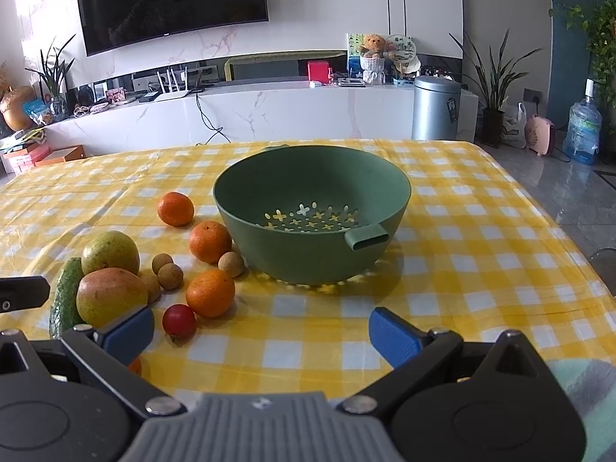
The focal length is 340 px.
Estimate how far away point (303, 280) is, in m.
0.293
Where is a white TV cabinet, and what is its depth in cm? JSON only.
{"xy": [267, 112], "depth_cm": 175.7}
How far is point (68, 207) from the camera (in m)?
0.520
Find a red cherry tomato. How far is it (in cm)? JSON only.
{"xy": [179, 320], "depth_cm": 27.0}
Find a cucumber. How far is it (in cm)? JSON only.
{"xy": [64, 301], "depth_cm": 27.1}
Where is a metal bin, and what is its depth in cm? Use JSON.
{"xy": [435, 107], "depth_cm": 137.7}
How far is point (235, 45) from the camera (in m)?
1.784
